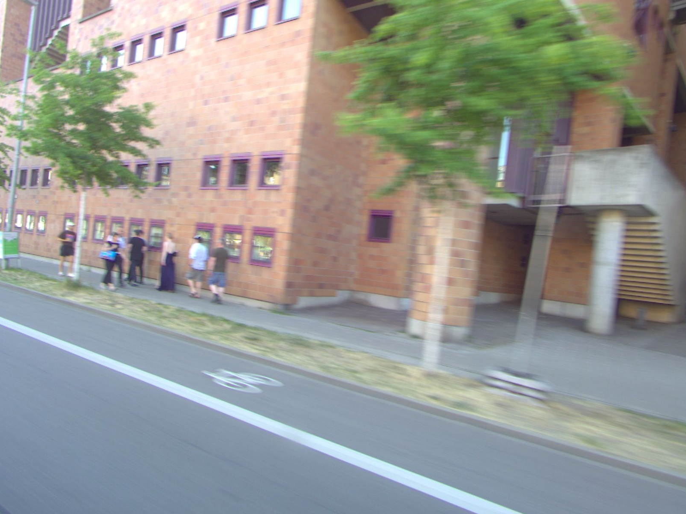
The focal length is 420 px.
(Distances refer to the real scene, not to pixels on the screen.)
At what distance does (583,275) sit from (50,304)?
15953 millimetres

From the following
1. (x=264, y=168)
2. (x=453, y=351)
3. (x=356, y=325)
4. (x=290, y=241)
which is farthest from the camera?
(x=264, y=168)

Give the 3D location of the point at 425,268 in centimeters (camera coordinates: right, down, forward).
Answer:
(178, 25, 924)

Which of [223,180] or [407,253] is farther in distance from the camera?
[407,253]

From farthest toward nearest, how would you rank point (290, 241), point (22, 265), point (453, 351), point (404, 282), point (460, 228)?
point (22, 265), point (404, 282), point (290, 241), point (460, 228), point (453, 351)

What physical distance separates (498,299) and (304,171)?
34.9 feet

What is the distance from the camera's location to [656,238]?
42.5ft

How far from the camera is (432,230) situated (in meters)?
9.22

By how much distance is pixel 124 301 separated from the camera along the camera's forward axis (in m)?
10.2

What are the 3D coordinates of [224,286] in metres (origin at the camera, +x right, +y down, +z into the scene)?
(-3.24, 0.78, 11.45)

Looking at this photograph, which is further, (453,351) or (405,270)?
(405,270)

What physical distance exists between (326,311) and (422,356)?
4581mm

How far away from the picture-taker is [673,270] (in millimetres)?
14655

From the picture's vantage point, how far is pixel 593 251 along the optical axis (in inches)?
581

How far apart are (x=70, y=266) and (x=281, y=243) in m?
7.93

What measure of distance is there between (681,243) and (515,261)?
18.3 feet

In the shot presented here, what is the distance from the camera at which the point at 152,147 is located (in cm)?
1220

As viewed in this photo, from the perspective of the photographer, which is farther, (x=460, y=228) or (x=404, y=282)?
(x=404, y=282)

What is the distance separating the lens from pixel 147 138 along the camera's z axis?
1189cm

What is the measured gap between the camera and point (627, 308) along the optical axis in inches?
673

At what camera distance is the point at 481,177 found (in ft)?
18.4

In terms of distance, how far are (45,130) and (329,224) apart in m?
8.15

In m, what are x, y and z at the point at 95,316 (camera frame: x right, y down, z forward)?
(-5.20, 1.21, 8.70)
